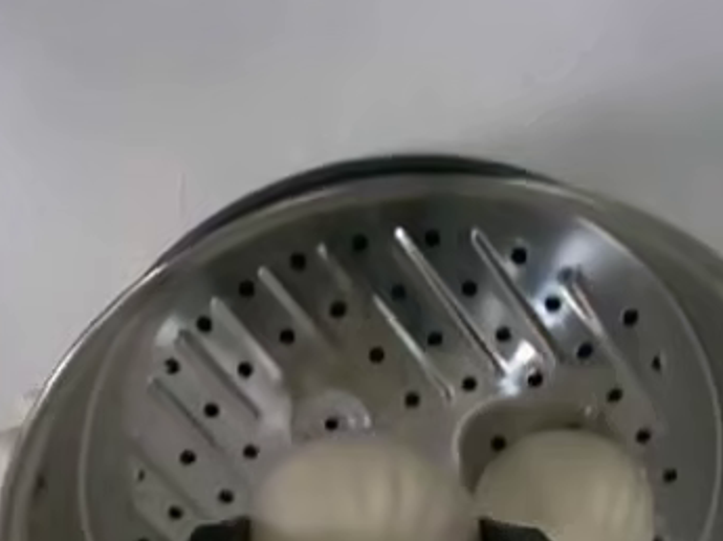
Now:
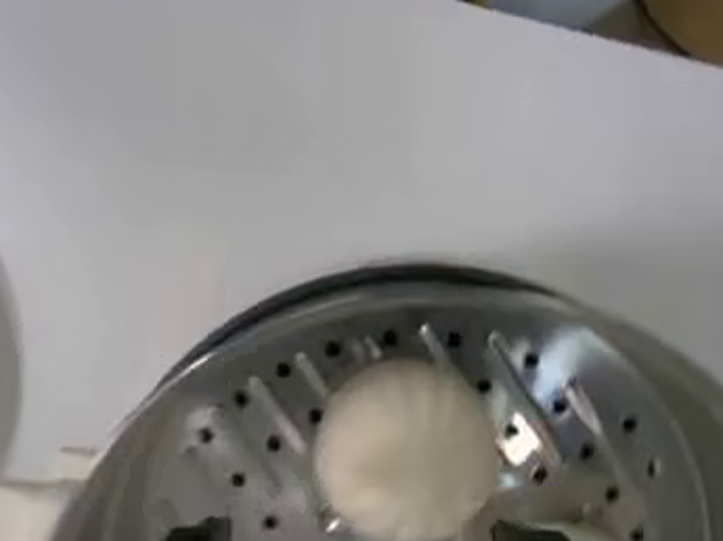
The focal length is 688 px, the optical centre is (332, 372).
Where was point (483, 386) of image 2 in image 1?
[468, 290]
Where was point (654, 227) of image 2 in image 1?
[654, 98]
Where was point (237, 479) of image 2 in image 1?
[210, 410]
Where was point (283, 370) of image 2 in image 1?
[247, 288]
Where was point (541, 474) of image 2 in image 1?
[537, 379]
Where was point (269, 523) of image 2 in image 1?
[249, 452]
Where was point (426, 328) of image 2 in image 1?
[401, 229]
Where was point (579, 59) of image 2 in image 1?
out of view
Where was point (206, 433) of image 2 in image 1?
[172, 363]
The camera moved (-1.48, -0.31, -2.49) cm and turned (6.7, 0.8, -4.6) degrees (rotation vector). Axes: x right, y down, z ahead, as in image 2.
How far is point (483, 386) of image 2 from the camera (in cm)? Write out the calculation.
In image 1: (468, 290)
Lens distortion: small
Corrected for the turn = (468, 290) rotated by (-6.7, -0.8, 4.6) degrees = (460, 382)
Disparity in x = 460 − 483 = -23 px
Pixels from centre = 460 − 332 = 128 px
Depth = (focal length × move right − pixels from centre × move ahead) ÷ disparity = (688 × (-1.48) − 128 × (-2.49)) ÷ (-23) = (-1018.24 − (-318.72)) ÷ (-23) = -699.52 ÷ (-23) = 30.4 cm
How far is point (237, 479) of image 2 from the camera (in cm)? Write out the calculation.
In image 1: (210, 410)
Lens distortion: small
Corrected for the turn = (210, 410) rotated by (-6.7, -0.8, 4.6) degrees = (193, 481)
Disparity in x = 193 − 237 = -44 px
Pixels from centre = 193 − 332 = -139 px
Depth = (focal length × move right − pixels from centre × move ahead) ÷ disparity = (688 × (-1.48) − (-139) × (-2.49)) ÷ (-44) = (-1018.24 − 346.11) ÷ (-44) = -1364.35 ÷ (-44) = 31.0 cm
